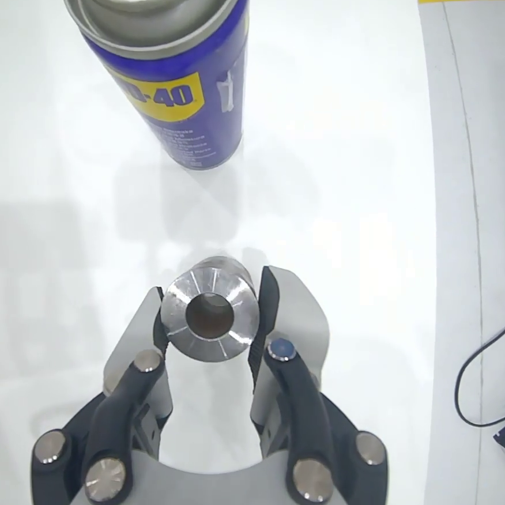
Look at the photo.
Between the blue spray can and the short metal cylinder, the one lying at greater depth is the short metal cylinder.
The short metal cylinder is approximately 3.5 centimetres in width.
